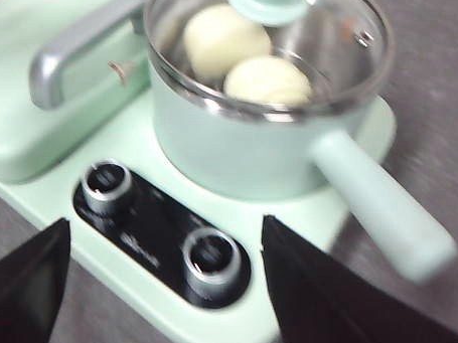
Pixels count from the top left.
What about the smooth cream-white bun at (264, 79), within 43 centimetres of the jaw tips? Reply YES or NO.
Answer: YES
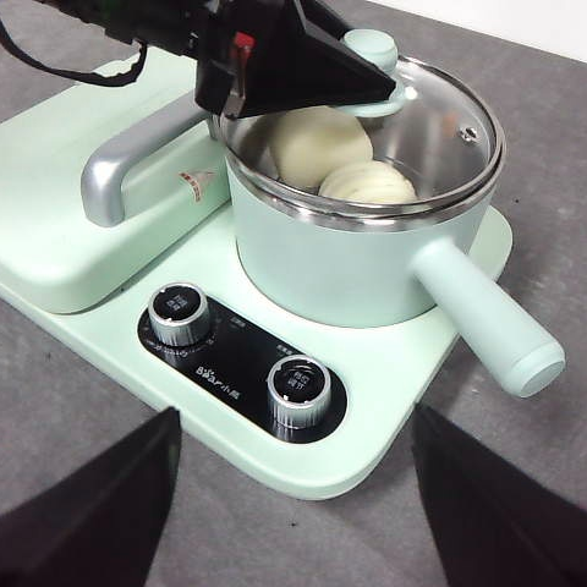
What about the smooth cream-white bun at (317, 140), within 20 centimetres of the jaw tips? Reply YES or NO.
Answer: NO
